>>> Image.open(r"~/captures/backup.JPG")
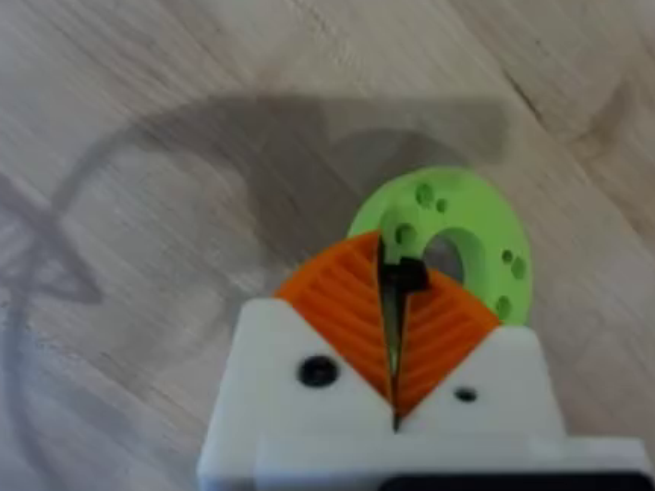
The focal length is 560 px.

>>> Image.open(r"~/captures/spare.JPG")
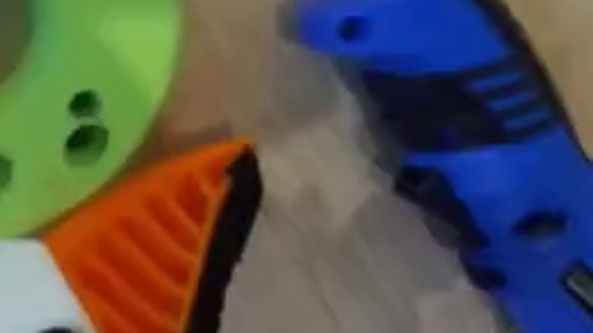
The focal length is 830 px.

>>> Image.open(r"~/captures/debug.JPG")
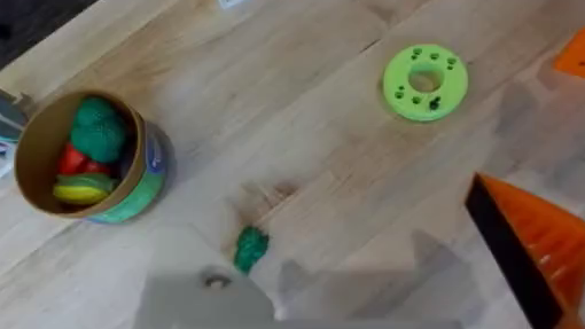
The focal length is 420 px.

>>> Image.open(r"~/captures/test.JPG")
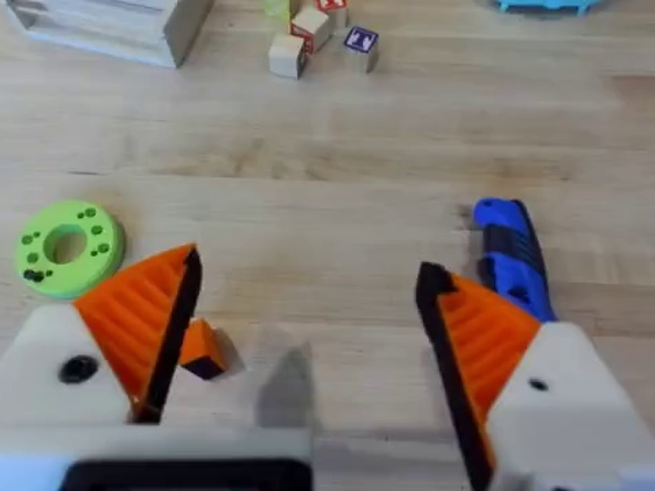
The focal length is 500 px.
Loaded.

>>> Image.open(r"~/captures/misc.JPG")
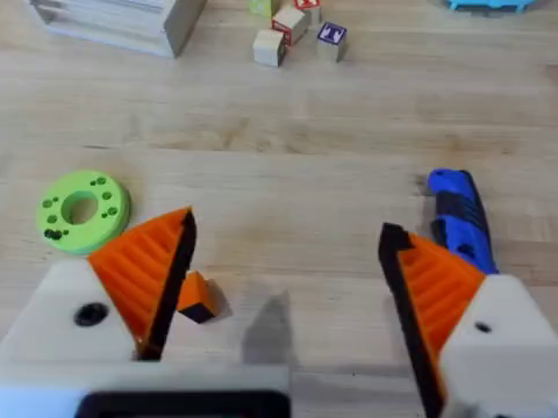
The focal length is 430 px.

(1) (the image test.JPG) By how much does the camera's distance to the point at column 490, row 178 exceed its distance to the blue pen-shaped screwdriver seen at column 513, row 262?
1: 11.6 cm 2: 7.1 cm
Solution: 2
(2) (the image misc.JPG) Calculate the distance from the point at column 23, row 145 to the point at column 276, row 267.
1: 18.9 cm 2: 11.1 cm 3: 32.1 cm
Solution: 3
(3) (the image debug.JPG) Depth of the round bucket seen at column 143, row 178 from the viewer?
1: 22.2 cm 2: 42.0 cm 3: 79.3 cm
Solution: 2
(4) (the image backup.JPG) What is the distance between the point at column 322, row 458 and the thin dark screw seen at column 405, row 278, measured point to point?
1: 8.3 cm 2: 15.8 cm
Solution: 1
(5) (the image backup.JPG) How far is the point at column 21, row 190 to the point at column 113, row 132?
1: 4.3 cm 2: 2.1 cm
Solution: 1
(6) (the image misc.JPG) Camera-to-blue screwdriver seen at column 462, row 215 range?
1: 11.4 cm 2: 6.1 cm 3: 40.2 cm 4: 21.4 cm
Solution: 3
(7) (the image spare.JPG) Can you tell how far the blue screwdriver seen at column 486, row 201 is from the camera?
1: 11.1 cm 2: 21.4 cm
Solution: 2
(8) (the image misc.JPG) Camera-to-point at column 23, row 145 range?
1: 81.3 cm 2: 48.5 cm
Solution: 2
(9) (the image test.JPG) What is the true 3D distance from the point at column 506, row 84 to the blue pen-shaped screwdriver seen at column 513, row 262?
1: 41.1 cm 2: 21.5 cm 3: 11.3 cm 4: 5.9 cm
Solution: 2
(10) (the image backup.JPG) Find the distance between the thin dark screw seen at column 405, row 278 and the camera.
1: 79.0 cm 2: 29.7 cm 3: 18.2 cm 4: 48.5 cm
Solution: 3
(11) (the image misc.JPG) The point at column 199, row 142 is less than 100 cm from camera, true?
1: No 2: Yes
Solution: 2
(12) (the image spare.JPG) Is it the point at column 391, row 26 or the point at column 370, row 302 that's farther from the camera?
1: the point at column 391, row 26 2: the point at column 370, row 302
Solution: 2
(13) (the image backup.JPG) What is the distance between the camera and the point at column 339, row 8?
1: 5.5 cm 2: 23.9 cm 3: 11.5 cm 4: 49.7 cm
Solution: 2
